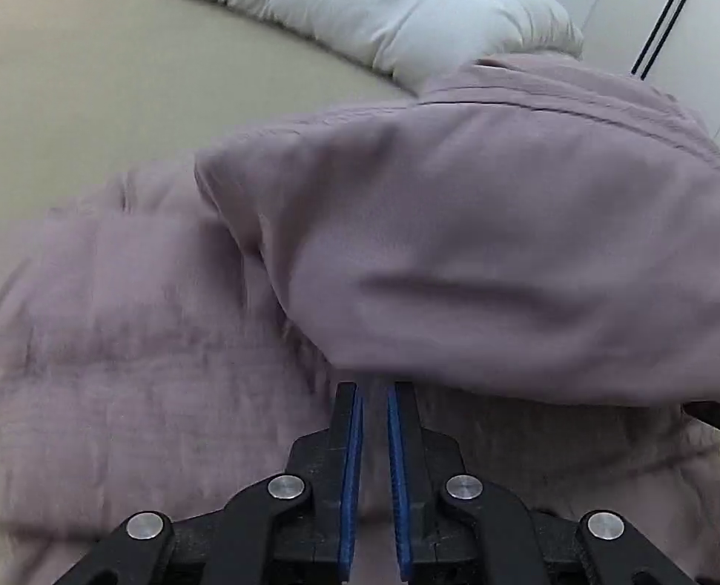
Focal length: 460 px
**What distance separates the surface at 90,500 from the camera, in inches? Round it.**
~6 in

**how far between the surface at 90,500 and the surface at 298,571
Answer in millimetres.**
~128 mm

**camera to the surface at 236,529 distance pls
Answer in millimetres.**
~69 mm

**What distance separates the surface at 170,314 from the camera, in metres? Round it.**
~0.21 m

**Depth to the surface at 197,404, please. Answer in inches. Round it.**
~7 in

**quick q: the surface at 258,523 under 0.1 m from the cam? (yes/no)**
Yes

